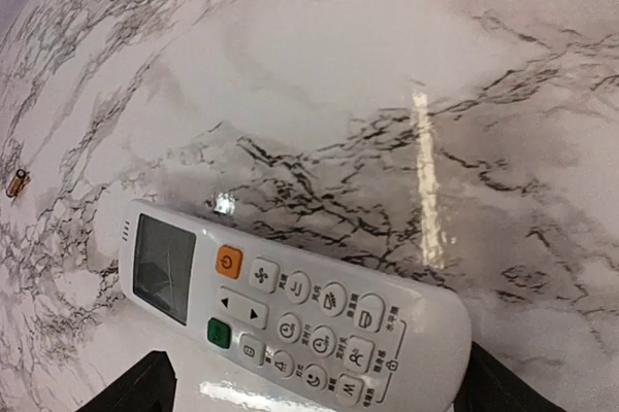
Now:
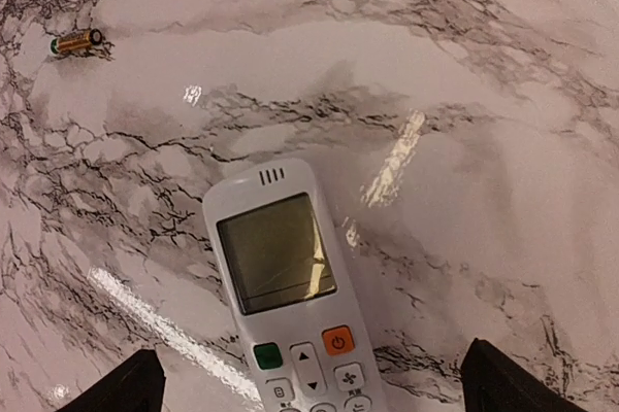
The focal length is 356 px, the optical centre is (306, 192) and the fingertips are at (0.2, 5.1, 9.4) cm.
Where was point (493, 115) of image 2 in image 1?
[159, 52]
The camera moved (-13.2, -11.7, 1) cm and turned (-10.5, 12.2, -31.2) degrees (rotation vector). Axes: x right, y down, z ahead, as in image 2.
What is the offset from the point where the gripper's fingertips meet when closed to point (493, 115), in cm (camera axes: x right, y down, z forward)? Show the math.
Match in image 1: (159, 52)
Lens distortion: too large to triangulate
Depth by eye: about 13.2 cm
Right of the camera: about 7.8 cm
Down from the camera: about -3.2 cm
From the fingertips = (right, down, depth) - fingertips = (7.8, -3.2, 13.2) - (0.2, 5.1, 9.4) = (7.6, -8.3, 3.8) cm
Would the fingertips close on that exact spot? no
